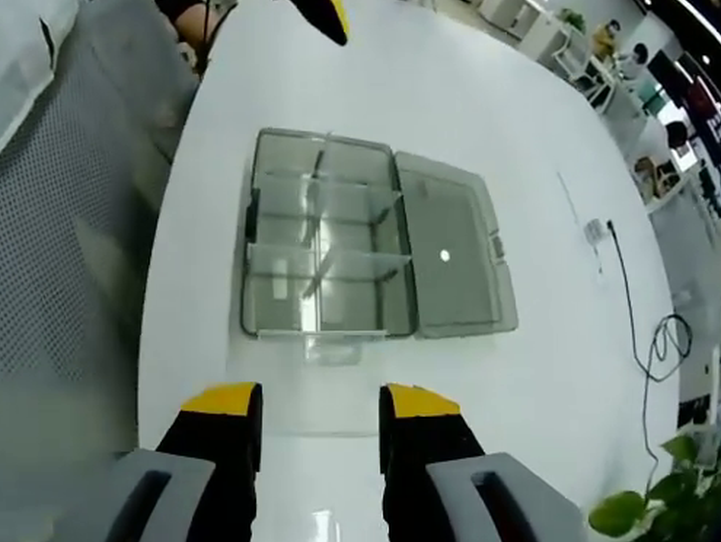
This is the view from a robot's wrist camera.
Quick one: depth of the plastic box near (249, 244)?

Approx. 0.187 m

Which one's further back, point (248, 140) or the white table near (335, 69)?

The white table near (335, 69)

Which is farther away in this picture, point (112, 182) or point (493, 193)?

Point (493, 193)

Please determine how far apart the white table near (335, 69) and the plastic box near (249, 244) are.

Approx. 0.308 m

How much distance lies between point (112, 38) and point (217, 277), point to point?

Approx. 0.245 m

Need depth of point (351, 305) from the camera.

Approx. 0.247 m

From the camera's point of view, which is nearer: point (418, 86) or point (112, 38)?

Point (112, 38)

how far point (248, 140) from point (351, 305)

Approx. 0.188 m

